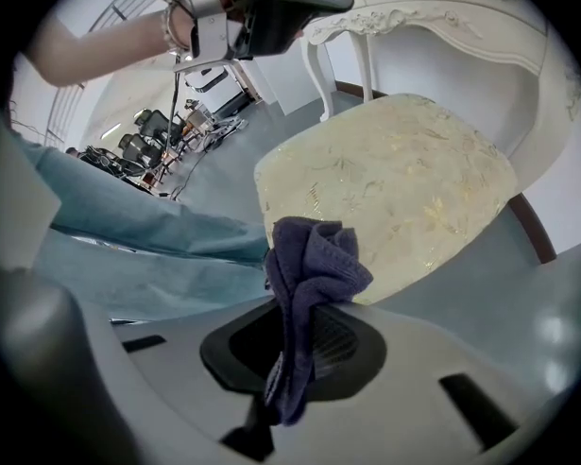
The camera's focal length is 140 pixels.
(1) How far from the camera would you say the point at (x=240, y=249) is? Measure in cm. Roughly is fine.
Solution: 51
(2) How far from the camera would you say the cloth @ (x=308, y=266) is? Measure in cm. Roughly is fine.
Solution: 10
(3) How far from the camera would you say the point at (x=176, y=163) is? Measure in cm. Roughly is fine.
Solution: 232
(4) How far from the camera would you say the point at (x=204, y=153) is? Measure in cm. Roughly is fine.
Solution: 163
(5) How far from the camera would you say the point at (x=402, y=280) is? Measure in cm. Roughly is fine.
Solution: 9
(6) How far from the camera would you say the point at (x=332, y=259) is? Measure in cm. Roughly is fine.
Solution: 9
